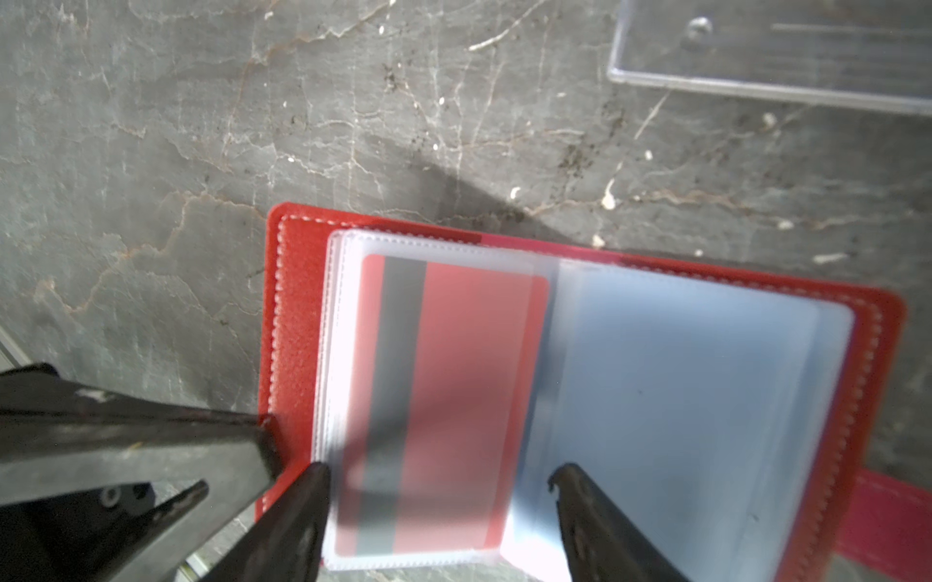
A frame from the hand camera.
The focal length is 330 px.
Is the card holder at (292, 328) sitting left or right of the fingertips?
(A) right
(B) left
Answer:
B
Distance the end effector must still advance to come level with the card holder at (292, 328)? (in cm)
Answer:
1.1 cm
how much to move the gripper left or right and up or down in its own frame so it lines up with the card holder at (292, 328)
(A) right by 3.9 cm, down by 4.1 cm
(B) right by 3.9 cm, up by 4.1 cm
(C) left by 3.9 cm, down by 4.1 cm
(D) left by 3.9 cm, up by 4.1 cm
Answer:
D
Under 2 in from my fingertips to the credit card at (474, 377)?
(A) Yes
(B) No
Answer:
A
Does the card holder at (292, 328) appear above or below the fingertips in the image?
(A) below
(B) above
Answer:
B
